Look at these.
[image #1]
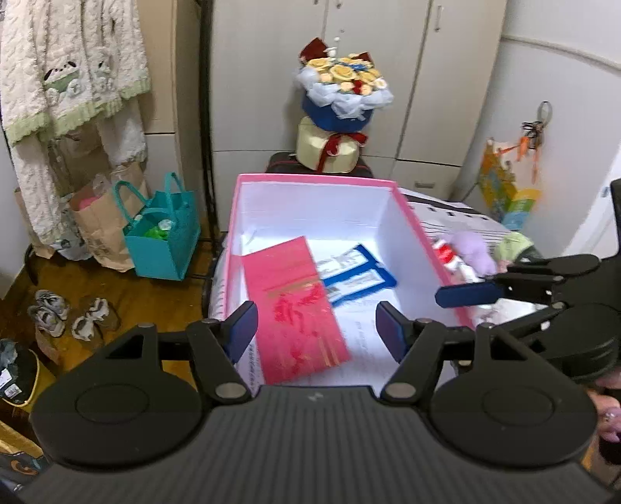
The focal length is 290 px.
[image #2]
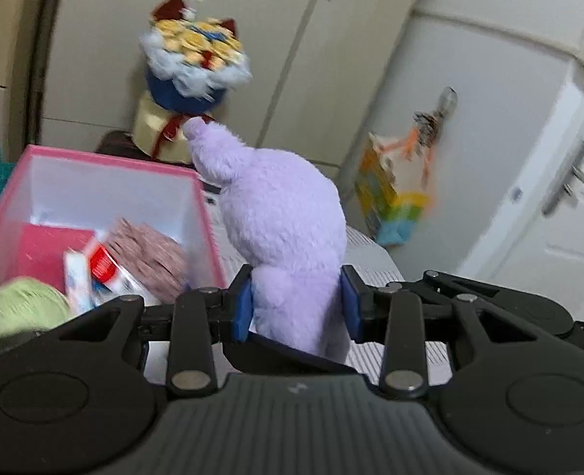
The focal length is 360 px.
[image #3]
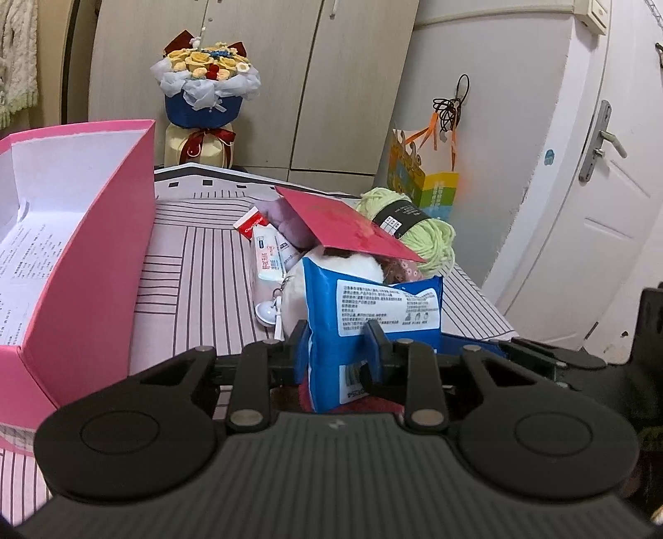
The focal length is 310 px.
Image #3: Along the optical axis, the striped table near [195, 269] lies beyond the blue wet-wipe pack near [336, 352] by 119 millimeters.
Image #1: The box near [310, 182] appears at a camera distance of 360 millimeters.
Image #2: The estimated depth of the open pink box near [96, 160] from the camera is 351 millimeters.
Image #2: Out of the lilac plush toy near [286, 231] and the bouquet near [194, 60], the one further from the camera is the bouquet.
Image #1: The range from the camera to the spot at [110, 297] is 993 millimeters.
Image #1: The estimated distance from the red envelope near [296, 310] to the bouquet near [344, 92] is 560 millimeters.
